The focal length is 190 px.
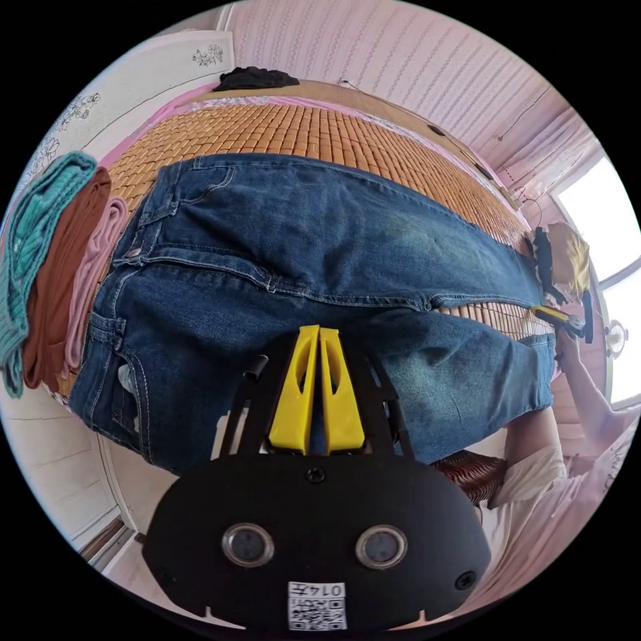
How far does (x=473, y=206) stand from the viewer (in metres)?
0.516

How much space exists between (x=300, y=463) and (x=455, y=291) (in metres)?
0.396

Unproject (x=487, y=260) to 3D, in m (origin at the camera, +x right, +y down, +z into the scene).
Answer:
(0.479, -0.197, 0.402)

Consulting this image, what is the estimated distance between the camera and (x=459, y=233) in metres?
0.382

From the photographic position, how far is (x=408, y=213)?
0.332 m

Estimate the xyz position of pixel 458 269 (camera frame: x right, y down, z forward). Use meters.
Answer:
(0.288, -0.125, 0.331)

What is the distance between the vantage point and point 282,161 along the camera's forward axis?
0.884 ft

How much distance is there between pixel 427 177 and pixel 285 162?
1.672ft

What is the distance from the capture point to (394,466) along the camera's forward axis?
0.157ft

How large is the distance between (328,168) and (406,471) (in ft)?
1.448

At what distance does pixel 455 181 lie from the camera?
536 mm

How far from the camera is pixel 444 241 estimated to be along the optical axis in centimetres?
34.0

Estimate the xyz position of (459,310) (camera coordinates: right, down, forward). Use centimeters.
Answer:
(27.9, -3.6, 32.9)

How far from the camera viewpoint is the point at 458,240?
1.203 ft

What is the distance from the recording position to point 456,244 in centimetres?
35.7
